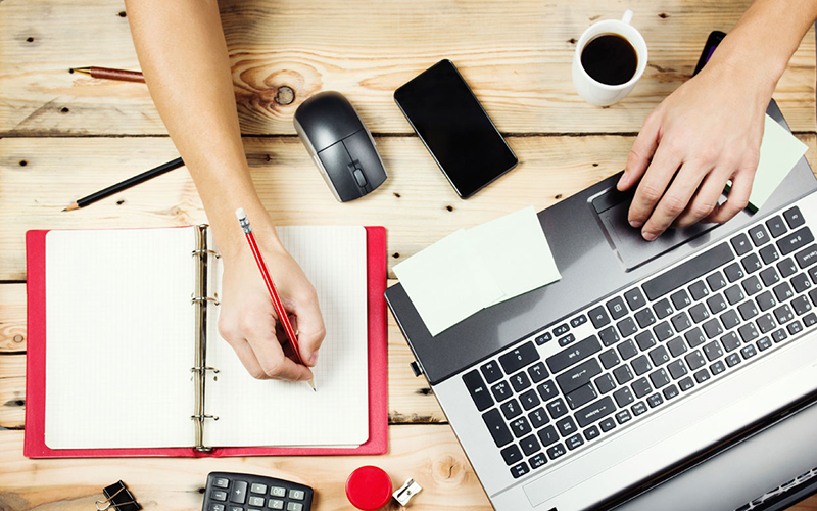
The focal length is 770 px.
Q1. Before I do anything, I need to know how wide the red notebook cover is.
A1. 35.9 cm

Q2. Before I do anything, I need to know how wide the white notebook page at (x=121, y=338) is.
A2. 14.5 cm

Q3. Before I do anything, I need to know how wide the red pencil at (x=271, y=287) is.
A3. 0.6 cm

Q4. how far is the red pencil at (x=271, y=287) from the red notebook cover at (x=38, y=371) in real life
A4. 28.2 cm

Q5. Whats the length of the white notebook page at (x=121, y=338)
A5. 21.3 cm

